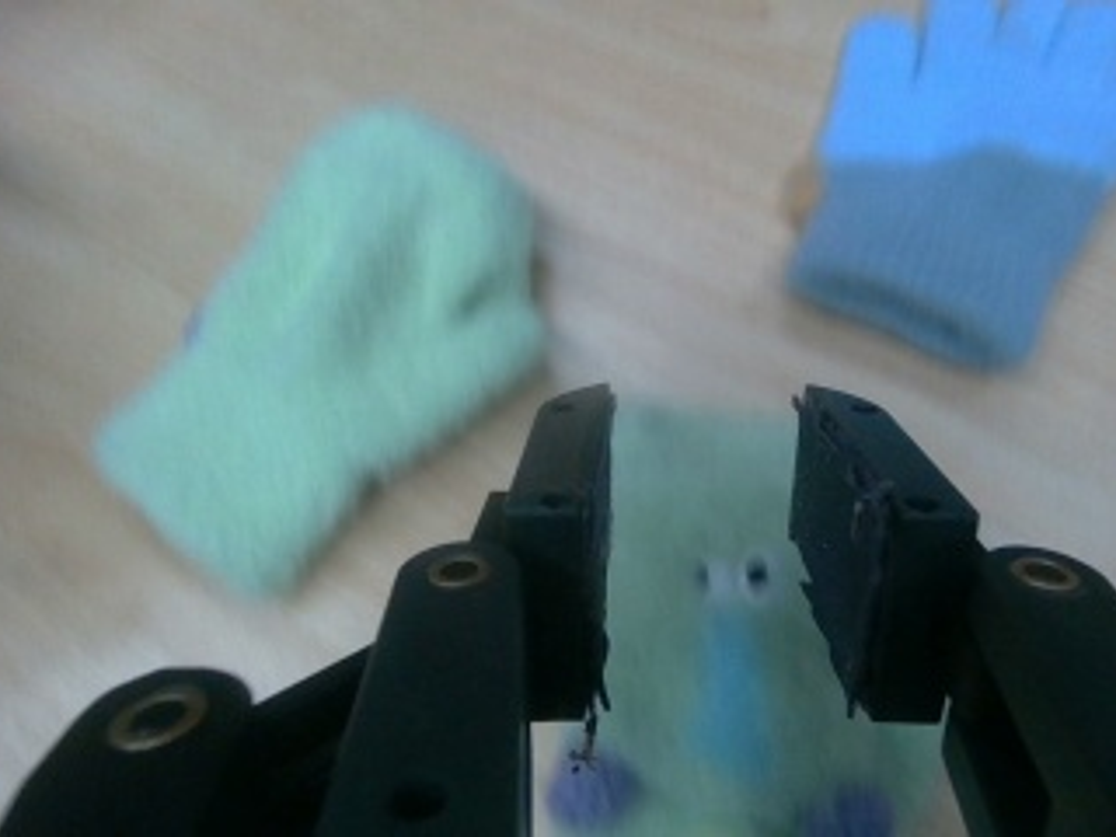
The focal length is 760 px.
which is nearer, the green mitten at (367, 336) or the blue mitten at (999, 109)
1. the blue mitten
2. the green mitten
2. the green mitten
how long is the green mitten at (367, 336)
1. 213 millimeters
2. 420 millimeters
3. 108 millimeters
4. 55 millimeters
3. 108 millimeters
